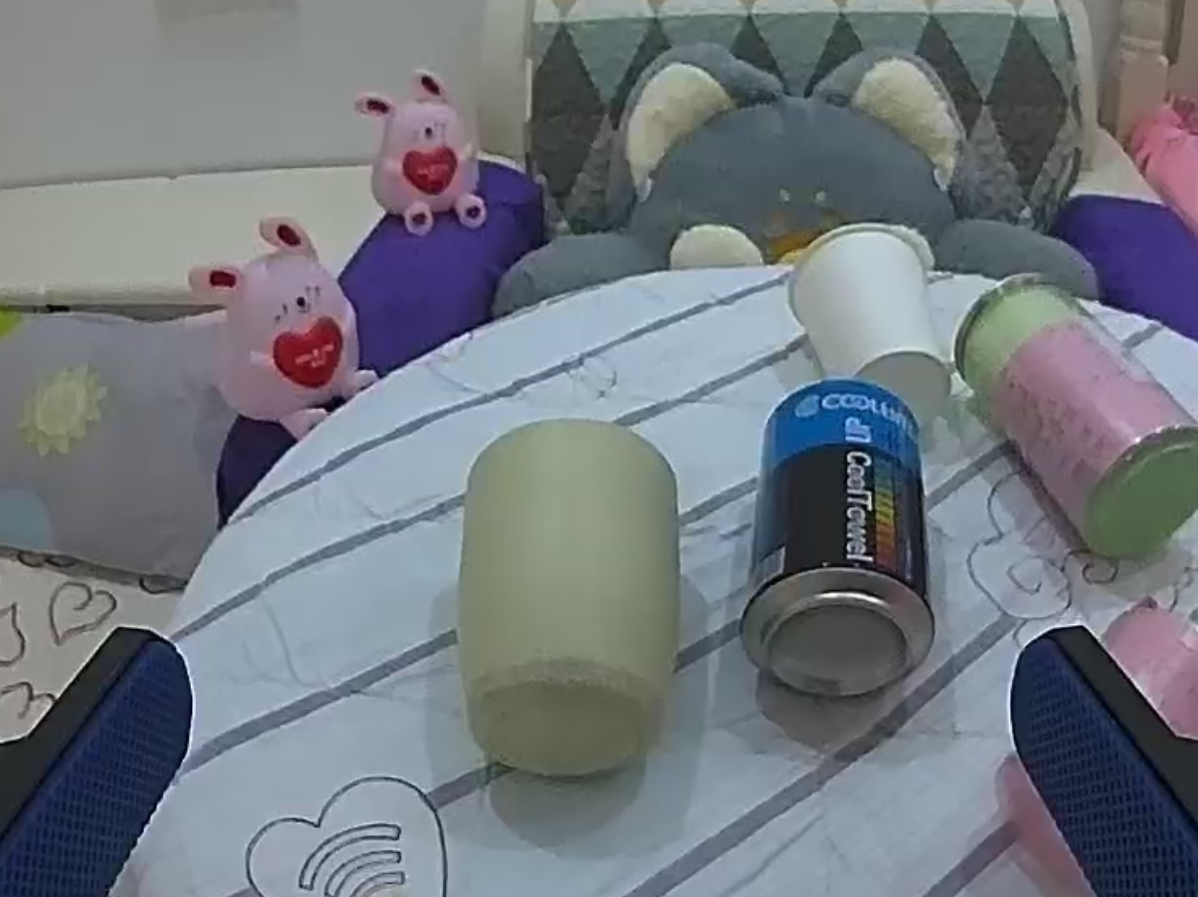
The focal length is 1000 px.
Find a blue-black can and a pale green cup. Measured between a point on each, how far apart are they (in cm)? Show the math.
Blue-black can: at (836, 616), depth ≈ 30.0 cm
Pale green cup: at (566, 602), depth ≈ 29.0 cm
Offset across the image ≈ 8.5 cm
Depth offset = 30.0 − 29.0 = 1.0 cm
Total distance = √(offset across the image² + depth offset²) = √(8.5² + 1.0²) = 8.6 cm
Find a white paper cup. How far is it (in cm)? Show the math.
Pixel: (862, 282)
Edge pixels: (807, 340), (929, 318)
Span in the image = √((929 − 807)² + (340 − 318)²) = 124 px
True span ≈ 5.9 cm
Distance from the camera = focal length × true span / span in the image = 1000 × 5.9 / 124 = 47.6 cm
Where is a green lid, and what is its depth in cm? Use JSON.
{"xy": [1160, 479], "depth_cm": 34.0}
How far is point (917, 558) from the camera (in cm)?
31.1
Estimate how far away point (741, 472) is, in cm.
43.1
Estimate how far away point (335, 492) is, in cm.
43.2
